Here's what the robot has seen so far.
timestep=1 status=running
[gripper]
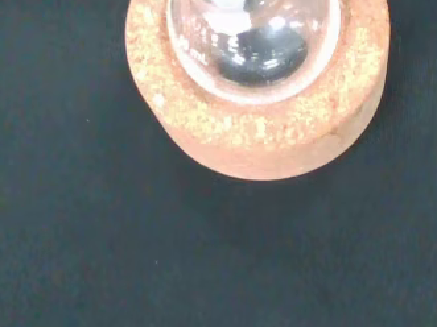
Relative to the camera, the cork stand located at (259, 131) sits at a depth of 9.1 inches.
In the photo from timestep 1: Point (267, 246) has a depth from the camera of 9.8 inches.
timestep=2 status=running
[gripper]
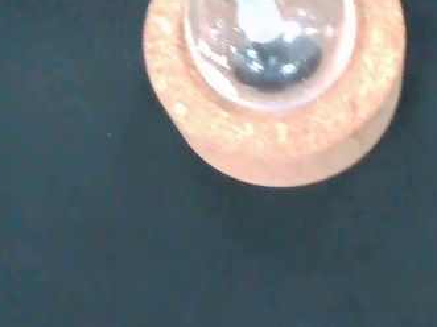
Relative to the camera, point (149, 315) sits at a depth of 9.9 inches.
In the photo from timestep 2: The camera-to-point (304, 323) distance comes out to 9.5 inches.
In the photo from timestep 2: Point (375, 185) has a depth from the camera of 9.9 inches.
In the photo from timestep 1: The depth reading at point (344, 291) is 9.5 inches.
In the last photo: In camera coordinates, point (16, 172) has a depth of 10.8 inches.
